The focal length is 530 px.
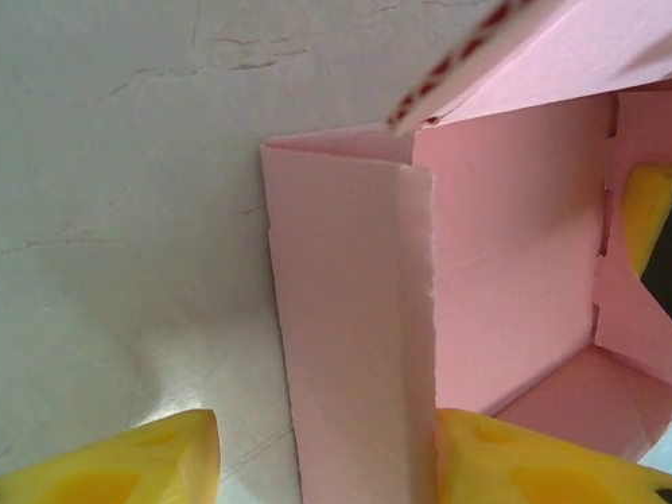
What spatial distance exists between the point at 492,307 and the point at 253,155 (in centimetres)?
9.5

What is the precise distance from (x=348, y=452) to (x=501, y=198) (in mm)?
88

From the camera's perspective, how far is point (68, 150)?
8.1 centimetres

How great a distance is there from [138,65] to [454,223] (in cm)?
8.9

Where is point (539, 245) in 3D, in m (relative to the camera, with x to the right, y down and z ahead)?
(0.066, -0.002, 0.173)

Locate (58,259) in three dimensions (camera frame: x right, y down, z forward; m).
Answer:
(-0.045, 0.001, 0.083)

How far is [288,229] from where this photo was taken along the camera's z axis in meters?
0.097

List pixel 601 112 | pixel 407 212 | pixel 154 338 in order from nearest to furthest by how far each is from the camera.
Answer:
pixel 407 212 → pixel 154 338 → pixel 601 112

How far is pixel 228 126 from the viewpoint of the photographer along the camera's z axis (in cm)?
9.8

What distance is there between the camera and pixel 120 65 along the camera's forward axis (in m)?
0.083

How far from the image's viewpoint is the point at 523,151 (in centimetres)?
15.6

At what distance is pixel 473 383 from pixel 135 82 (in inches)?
5.14

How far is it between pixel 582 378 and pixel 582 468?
14.1cm

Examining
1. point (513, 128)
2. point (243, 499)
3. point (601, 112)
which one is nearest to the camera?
point (243, 499)

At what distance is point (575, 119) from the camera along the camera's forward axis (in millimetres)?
170

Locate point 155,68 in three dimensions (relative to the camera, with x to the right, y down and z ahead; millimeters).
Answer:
(-30, -31, 87)

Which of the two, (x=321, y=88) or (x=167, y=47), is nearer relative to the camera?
(x=167, y=47)

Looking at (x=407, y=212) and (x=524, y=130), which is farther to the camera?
(x=524, y=130)

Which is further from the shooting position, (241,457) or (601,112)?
(601,112)

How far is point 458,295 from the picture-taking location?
0.151 m

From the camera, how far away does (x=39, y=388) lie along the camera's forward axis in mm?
85

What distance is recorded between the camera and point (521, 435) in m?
0.079
